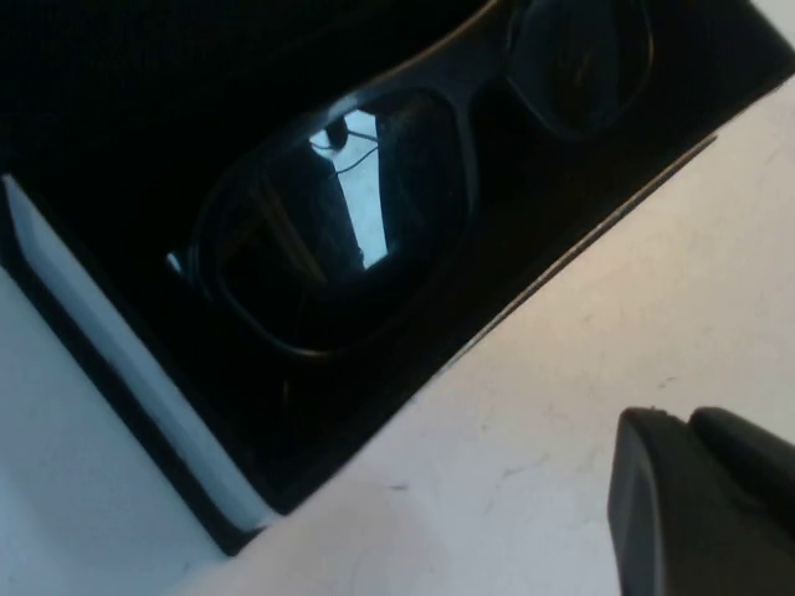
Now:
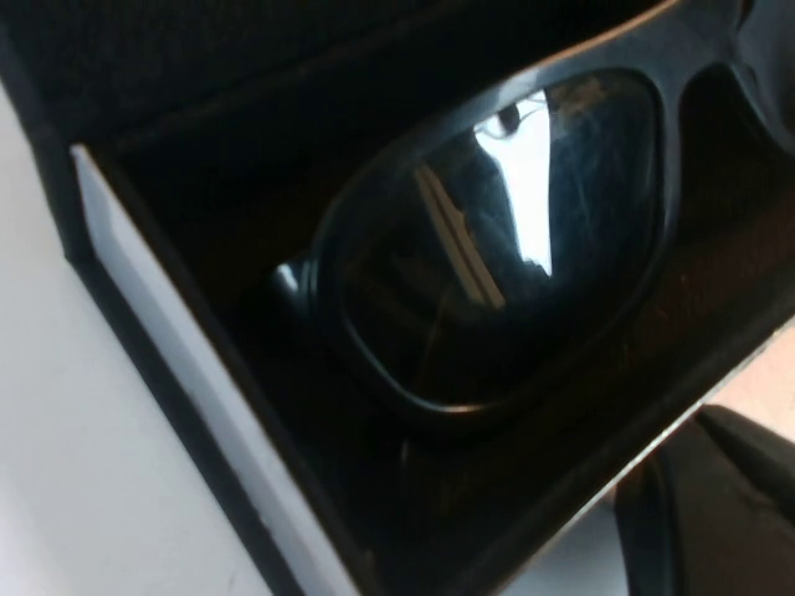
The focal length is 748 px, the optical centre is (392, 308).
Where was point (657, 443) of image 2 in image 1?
moved
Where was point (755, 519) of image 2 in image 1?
on the gripper
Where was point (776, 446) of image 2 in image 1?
on the gripper
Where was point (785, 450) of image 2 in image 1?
on the gripper
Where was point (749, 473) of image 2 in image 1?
on the gripper
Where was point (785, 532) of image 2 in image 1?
on the gripper
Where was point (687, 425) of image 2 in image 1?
on the gripper
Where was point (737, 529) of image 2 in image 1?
on the gripper
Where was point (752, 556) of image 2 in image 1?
on the gripper
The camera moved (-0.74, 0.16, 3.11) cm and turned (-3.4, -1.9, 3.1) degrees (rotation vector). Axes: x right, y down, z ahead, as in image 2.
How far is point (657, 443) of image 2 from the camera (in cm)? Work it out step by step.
Match in image 1: it moved, so can't triangulate
Depth ≈ 9.3 cm
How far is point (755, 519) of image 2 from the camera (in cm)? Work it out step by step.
Match in image 1: it moves with the camera, so can't triangulate
Depth ≈ 7.2 cm
